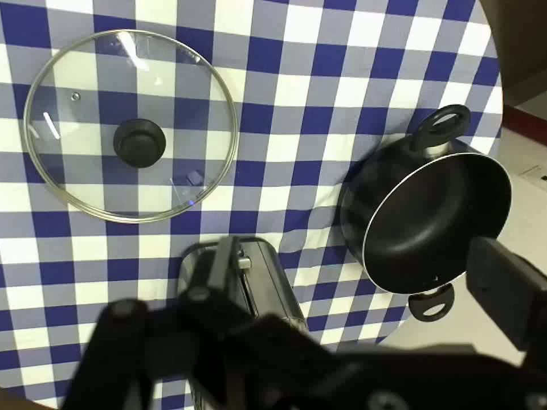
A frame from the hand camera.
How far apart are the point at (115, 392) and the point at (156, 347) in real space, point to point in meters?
Approximately 0.026 meters
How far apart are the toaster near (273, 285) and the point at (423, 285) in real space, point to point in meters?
Approximately 0.257 meters
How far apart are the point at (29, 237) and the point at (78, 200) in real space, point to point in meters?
Approximately 0.084 meters
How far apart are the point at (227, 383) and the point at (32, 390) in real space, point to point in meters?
Approximately 0.725 meters
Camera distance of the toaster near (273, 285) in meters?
Approximately 0.548 meters
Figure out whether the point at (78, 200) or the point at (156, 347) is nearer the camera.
The point at (156, 347)
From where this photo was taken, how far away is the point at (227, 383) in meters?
Approximately 0.102 meters
